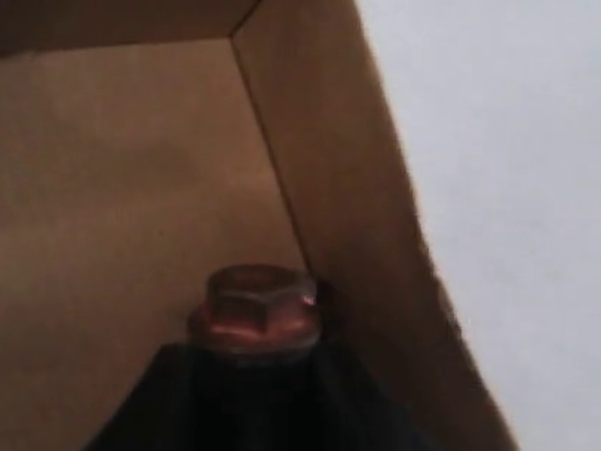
Question: Is it the surface at (215, 288) or the surface at (408, 150) that's closer to the camera?
Answer: The surface at (215, 288)

Question: Which is farther out, the surface at (57, 370) or the surface at (502, 101)?
Answer: The surface at (502, 101)

Question: Can you tell how far the surface at (465, 273) is from the camera (cm)? Roughly is fine.
Answer: 19 centimetres

Question: How far does the surface at (241, 428) lie from the point of view of this shot (cm)? Roughly is fine.
Answer: 10 centimetres

